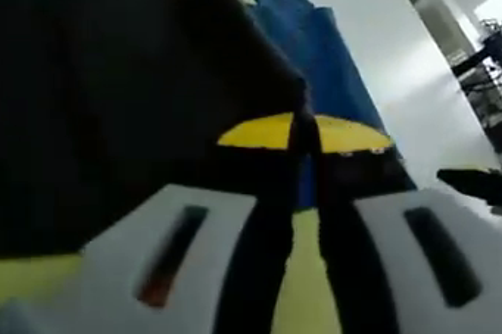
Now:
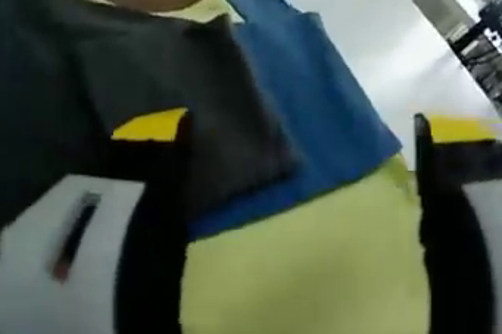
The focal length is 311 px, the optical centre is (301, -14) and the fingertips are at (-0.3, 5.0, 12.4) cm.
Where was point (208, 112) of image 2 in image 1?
[206, 93]
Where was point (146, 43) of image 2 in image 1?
[148, 5]
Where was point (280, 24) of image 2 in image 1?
[293, 13]
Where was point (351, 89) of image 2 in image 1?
[358, 92]
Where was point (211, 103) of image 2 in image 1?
[207, 82]
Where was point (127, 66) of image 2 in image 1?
[120, 25]
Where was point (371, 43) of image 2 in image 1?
[380, 50]
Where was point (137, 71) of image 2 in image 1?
[129, 32]
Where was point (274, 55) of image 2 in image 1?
[286, 43]
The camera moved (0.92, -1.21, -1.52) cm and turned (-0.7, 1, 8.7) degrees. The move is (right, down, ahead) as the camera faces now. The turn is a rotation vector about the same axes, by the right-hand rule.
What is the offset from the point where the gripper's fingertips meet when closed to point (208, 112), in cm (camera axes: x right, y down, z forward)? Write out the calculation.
Match in image 1: (206, 93)
Lens distortion: too large to triangulate
Estimated depth: about 14.5 cm
Right of the camera: about -4.8 cm
Down from the camera: about 6.5 cm
From the fingertips = (right, down, depth) - fingertips = (-4.8, 6.5, 14.5) - (-0.3, 5.0, 12.4) = (-4.5, 1.5, 2.1) cm
Is that point where the fingertips would close? no
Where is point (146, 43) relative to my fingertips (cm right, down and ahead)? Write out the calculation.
Match in image 1: (148, 5)
Lens distortion: too large to triangulate
Estimated depth: about 14.9 cm
Right of the camera: about -8.3 cm
Down from the camera: about 3.1 cm
From the fingertips = (right, down, depth) - fingertips = (-8.3, 3.1, 14.9) - (-0.3, 5.0, 12.4) = (-8.0, -1.9, 2.5) cm
Is that point where the fingertips would close? no
